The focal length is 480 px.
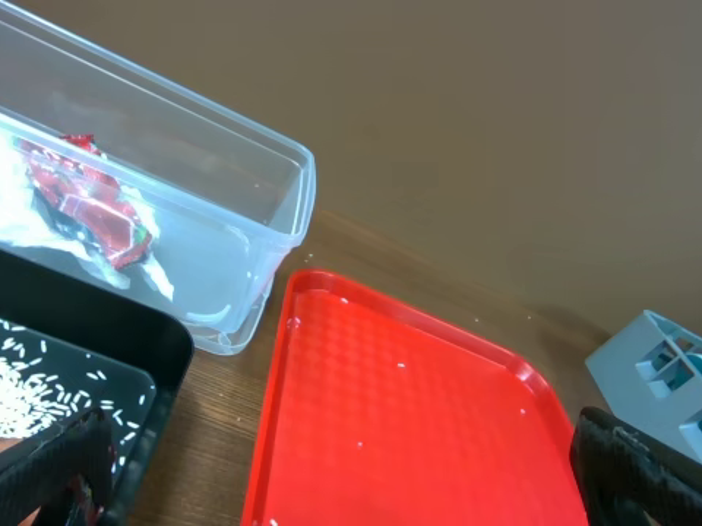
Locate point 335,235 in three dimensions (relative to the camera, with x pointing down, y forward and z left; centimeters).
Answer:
(-3.3, 57.9, 1.9)

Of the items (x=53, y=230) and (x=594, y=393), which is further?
(x=594, y=393)

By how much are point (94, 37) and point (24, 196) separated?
1.117 ft

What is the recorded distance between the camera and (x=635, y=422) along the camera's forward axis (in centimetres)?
52.2

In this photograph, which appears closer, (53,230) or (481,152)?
(53,230)

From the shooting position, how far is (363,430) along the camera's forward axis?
0.339 meters

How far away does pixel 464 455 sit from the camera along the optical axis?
0.369 metres

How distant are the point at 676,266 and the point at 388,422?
1.734 ft

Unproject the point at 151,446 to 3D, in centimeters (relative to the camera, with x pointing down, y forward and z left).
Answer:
(9.7, 24.9, 10.6)

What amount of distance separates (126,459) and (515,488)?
0.282 metres

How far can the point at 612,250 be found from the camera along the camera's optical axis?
2.112 ft

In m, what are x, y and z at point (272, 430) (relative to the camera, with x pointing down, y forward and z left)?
(0.107, 0.301, 0.050)

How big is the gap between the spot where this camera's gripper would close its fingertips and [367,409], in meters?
0.274

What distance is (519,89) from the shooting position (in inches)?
21.50

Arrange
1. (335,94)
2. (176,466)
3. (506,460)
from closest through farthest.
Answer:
(176,466) → (506,460) → (335,94)

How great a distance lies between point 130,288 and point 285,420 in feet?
0.448

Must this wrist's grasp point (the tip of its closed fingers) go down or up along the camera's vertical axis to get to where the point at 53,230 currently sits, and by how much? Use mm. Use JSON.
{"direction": "up", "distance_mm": 55}

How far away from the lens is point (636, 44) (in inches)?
20.46

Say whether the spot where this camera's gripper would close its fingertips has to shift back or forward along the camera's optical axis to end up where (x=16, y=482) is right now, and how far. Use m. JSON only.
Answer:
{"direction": "back", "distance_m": 0.028}

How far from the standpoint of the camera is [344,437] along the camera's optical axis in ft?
1.064

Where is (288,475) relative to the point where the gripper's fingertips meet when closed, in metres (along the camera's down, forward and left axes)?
(0.093, 0.186, 0.035)

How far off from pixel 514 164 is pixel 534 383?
0.264m

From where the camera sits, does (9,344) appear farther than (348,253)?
No

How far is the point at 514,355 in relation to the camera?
51.1 cm

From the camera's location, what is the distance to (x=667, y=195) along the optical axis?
0.604 metres

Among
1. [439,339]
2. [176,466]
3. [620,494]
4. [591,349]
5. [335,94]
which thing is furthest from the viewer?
[591,349]

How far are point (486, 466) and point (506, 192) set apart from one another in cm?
35.5
